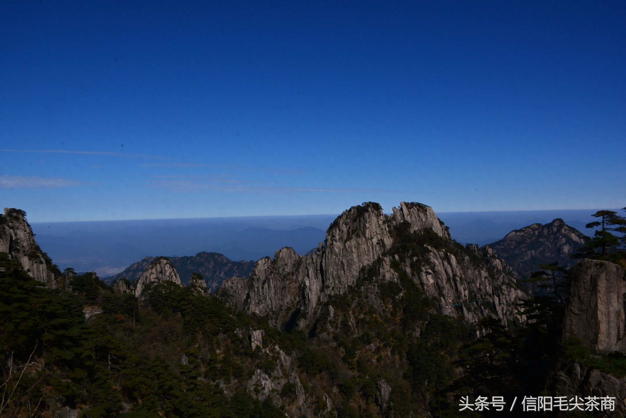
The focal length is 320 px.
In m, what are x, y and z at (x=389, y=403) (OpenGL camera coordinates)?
(13.36, -33.98, -56.28)

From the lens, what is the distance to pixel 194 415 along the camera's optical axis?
30016 mm

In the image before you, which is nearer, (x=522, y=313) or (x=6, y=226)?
(x=522, y=313)

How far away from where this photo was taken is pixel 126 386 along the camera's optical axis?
30.5 metres

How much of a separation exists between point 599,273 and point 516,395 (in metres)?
11.3

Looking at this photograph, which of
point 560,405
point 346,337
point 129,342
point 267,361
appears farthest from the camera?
point 346,337

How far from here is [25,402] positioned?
637 inches

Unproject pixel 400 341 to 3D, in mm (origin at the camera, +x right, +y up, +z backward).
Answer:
(20195, -30841, -74562)

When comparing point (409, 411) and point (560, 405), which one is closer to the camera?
point (560, 405)

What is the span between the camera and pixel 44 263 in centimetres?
6091

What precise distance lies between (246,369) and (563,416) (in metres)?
39.5

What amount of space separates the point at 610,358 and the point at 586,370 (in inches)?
84.0

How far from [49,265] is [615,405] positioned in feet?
267

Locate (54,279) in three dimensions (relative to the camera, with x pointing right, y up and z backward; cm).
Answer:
(-4868, -1332, -6069)

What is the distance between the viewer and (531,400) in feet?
74.2

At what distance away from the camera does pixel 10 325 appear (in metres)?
23.4

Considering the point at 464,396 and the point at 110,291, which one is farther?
the point at 110,291

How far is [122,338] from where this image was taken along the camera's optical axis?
139 feet

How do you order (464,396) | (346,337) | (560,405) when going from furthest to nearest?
(346,337)
(464,396)
(560,405)

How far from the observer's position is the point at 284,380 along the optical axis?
5047cm

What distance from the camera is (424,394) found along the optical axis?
199 ft

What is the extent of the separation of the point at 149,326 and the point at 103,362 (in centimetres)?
1771

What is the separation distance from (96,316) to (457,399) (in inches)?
1762
